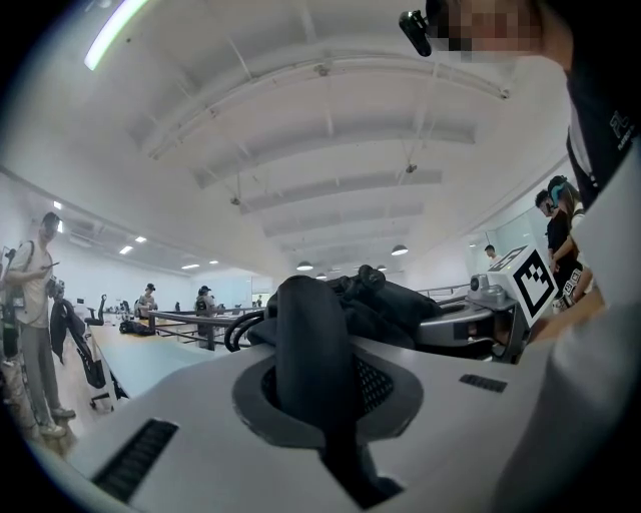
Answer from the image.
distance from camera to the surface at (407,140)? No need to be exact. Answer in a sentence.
The surface at (407,140) lies at roughly 224 centimeters from the camera.
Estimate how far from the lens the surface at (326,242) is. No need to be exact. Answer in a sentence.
The distance from the camera to the surface at (326,242) is 584 centimeters.
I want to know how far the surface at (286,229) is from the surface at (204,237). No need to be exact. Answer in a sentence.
The segment joining the surface at (286,229) and the surface at (204,237) has a length of 263 centimeters.
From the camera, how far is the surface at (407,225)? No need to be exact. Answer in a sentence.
In camera coordinates, the surface at (407,225) has a depth of 516 centimeters.
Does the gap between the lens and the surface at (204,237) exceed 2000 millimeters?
yes
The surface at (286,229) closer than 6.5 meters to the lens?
yes
